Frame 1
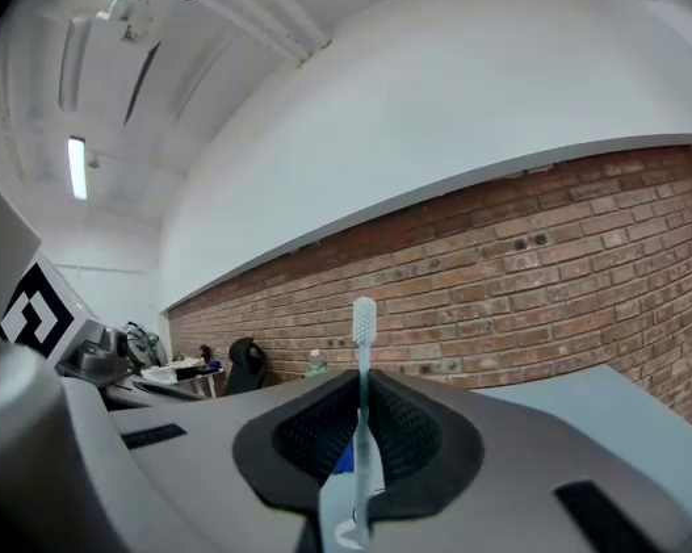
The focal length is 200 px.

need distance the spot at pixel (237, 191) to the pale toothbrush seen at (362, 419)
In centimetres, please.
152.9 centimetres

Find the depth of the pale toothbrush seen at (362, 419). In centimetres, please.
10.2 centimetres

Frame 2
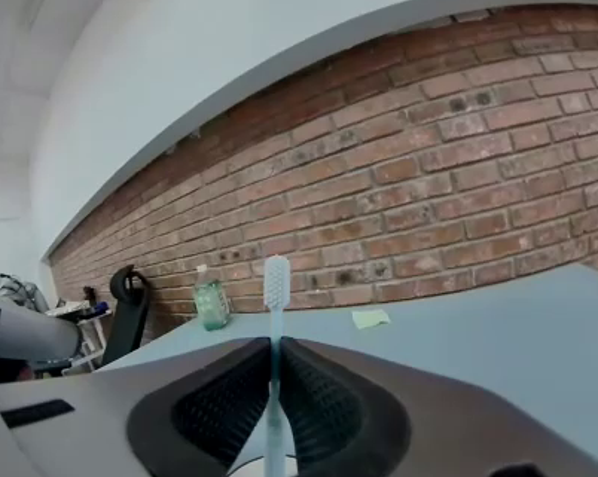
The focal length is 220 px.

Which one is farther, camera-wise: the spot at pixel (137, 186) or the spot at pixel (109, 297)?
the spot at pixel (109, 297)

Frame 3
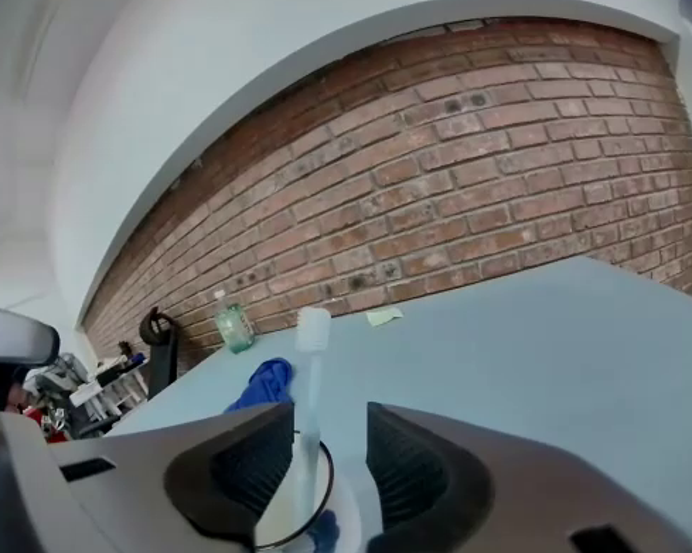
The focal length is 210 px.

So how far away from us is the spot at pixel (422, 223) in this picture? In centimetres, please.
53.8 centimetres

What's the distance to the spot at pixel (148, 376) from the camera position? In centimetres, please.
112.2 centimetres

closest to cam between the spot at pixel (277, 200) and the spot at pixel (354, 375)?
the spot at pixel (354, 375)

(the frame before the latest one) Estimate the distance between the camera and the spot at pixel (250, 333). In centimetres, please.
60.5 centimetres

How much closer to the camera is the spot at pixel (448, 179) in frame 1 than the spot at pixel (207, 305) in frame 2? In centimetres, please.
11.9 centimetres

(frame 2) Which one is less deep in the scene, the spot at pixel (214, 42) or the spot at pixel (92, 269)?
the spot at pixel (214, 42)

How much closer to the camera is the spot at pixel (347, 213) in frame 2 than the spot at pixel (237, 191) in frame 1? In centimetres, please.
64.0 centimetres

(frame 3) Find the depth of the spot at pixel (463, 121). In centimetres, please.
45.8 centimetres

